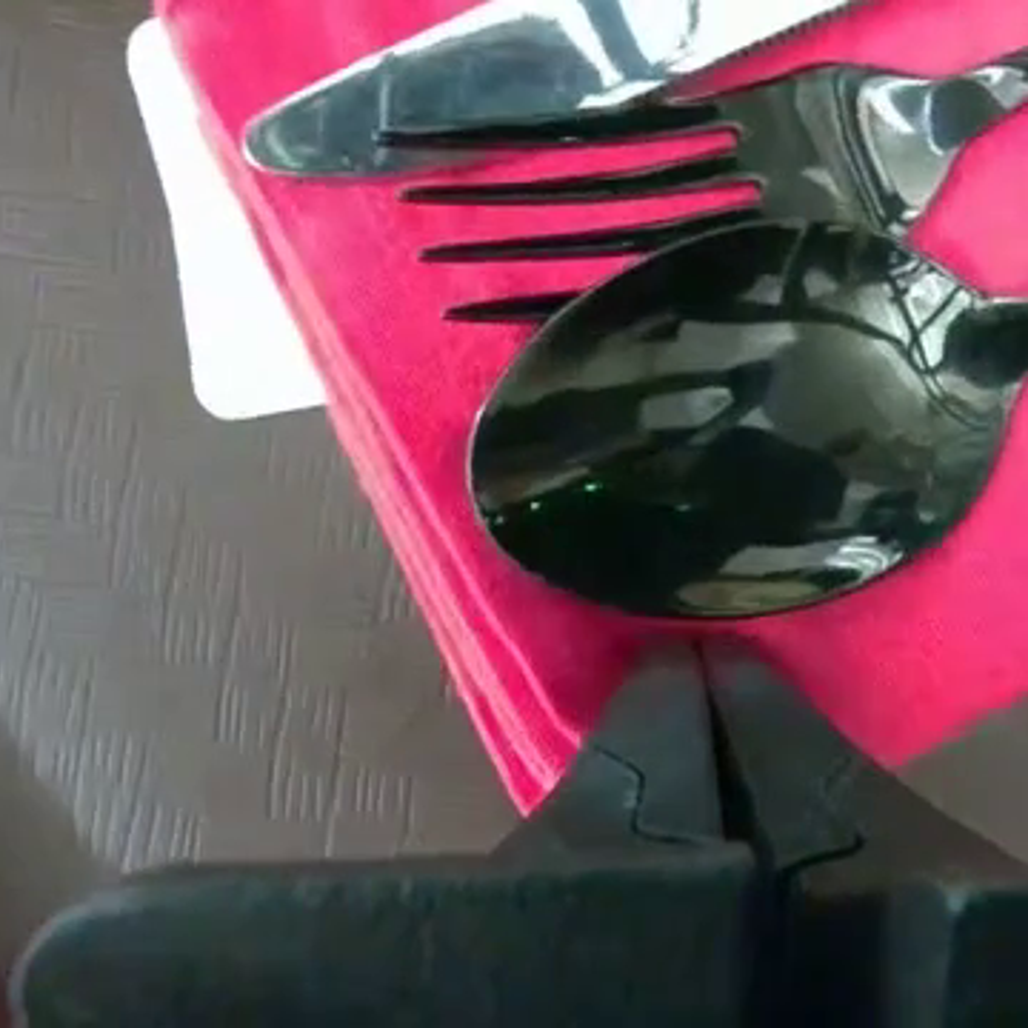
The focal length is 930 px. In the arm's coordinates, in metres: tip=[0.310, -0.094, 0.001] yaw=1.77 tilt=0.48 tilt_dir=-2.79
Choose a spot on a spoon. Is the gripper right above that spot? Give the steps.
Spoon: at (741, 441)
Spot straight below the gripper: (713, 680)
Gap right in the image: about 0.004 m
Gap up in the image: about 0.028 m
Image right, in the arm's axes = (cos(yaw), sin(yaw)) = (cos(1.77), sin(1.77)) = (-0.198, 0.980)
Image up, in the arm's axes = (-sin(yaw), cos(yaw)) = (-0.980, -0.198)
Move = gap right * image right + gap up * image up = 0.004 * (-0.198, 0.980) + 0.028 * (-0.980, -0.198) = (-0.028, -0.002) m
Target = tip + move = (0.310, -0.094) + (-0.028, -0.002) = (0.282, -0.096) m
Length of the move = sqrt((-0.028)^2 + (-0.002)^2) = 0.028 m
Lined up (within 0.02 m)? 0.028 >= 0.02, so no
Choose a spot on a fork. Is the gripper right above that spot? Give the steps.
Fork: at (855, 132)
Spot straight below the gripper: (713, 680)
Gap right in the image: about 0.018 m
Gap up in the image: about 0.065 m
Image right, in the arm's axes = (cos(yaw), sin(yaw)) = (cos(1.77), sin(1.77)) = (-0.198, 0.980)
Image up, in the arm's axes = (-sin(yaw), cos(yaw)) = (-0.980, -0.198)
Move = gap right * image right + gap up * image up = 0.018 * (-0.198, 0.980) + 0.065 * (-0.980, -0.198) = (-0.067, 0.005) m
Target = tip + move = (0.310, -0.094) + (-0.067, 0.005) = (0.243, -0.089) m
Length of the move = sqrt((-0.067)^2 + 0.005^2) = 0.067 m
Lined up (within 0.02 m)? 0.067 >= 0.02, so no
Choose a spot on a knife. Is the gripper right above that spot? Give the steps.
Knife: at (529, 58)
Spot straight below the gripper: (713, 680)
Gap right in the image: about -0.020 m
Gap up in the image: about 0.073 m
Image right, in the arm's axes = (cos(yaw), sin(yaw)) = (cos(1.77), sin(1.77)) = (-0.198, 0.980)
Image up, in the arm's axes = (-sin(yaw), cos(yaw)) = (-0.980, -0.198)
Move = gap right * image right + gap up * image up = -0.020 * (-0.198, 0.980) + 0.073 * (-0.980, -0.198) = (-0.068, -0.034) m
Target = tip + move = (0.310, -0.094) + (-0.068, -0.034) = (0.242, -0.128) m
Length of the move = sqrt((-0.068)^2 + (-0.034)^2) = 0.076 m
Lined up (within 0.02 m)? 0.076 >= 0.02, so no
